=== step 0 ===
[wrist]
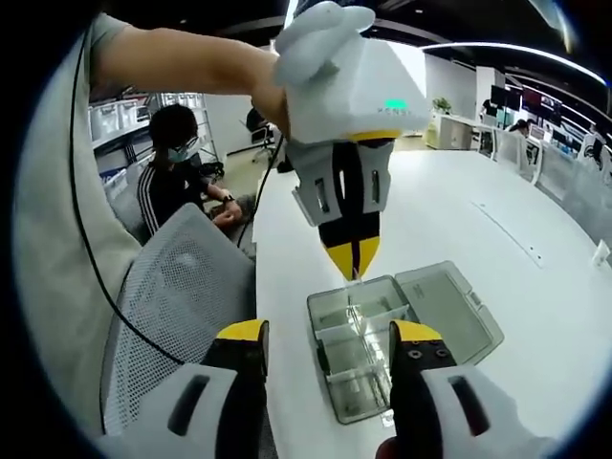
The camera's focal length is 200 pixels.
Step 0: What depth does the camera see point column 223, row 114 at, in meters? 3.278
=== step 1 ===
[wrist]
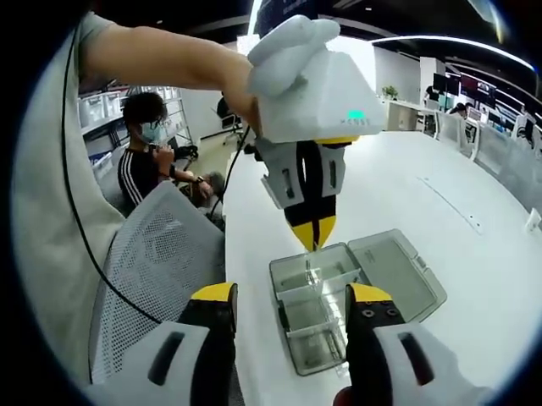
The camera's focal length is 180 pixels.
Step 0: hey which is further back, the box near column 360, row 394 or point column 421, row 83 point column 421, row 83
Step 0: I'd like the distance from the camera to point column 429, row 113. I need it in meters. 0.072
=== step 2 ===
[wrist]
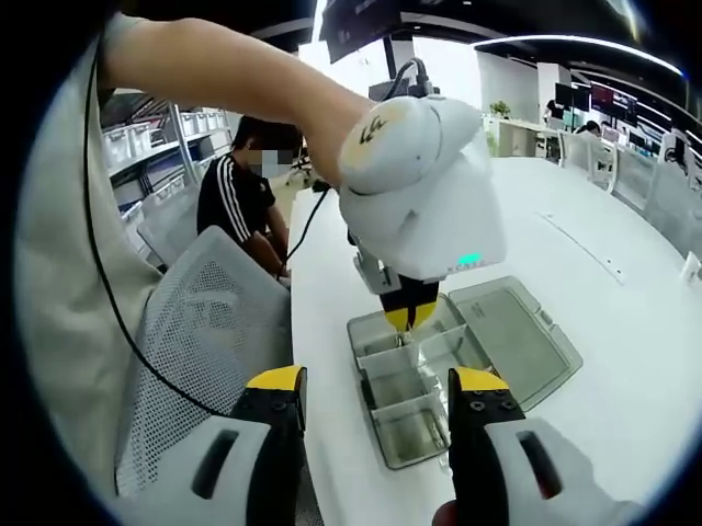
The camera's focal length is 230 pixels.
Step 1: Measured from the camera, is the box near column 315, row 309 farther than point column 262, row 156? yes
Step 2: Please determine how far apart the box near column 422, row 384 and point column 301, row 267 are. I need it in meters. 0.291
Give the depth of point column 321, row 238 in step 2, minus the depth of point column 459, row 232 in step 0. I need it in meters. 0.118
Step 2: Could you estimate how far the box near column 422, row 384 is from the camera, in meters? 0.220
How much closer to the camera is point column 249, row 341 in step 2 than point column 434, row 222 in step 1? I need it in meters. 0.043
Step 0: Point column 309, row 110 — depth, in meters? 0.077
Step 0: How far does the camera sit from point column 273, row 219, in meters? 0.473
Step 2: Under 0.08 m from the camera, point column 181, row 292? no
